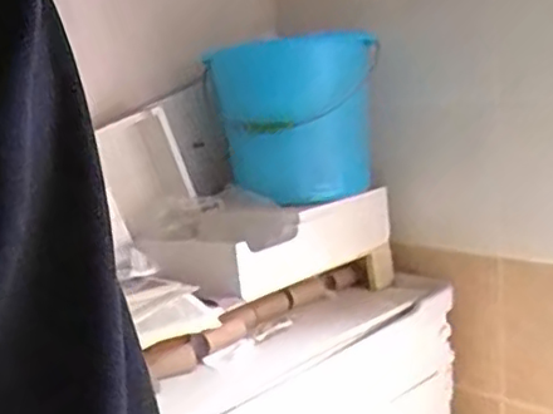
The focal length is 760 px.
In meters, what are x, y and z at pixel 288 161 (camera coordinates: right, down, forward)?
(0.023, -0.087, 1.433)

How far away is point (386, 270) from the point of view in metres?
1.56

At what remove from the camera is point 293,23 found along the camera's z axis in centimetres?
158.0

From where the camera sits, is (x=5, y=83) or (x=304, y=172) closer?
(x=5, y=83)

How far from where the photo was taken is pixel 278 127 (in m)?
1.45

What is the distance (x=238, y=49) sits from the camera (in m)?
1.51

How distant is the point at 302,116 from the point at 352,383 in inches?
20.43

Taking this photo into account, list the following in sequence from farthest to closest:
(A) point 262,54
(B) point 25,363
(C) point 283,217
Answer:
(A) point 262,54 > (C) point 283,217 > (B) point 25,363

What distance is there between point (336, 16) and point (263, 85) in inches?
8.01

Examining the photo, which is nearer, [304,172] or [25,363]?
[25,363]

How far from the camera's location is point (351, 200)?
57.04 inches

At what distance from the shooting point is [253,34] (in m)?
1.60

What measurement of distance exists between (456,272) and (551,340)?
247 mm

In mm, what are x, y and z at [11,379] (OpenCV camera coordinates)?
(-64, 42, 179)

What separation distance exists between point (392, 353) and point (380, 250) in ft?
0.73

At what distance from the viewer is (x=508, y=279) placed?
1505mm

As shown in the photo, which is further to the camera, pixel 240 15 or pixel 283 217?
pixel 240 15

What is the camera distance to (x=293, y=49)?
1453 millimetres

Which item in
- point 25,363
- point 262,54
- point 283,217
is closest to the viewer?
point 25,363

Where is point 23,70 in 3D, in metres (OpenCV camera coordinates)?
(-0.070, -0.038, 0.207)

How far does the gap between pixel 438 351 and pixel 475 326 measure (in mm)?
121

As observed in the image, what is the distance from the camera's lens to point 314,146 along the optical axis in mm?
1435

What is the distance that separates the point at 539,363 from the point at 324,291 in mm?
435
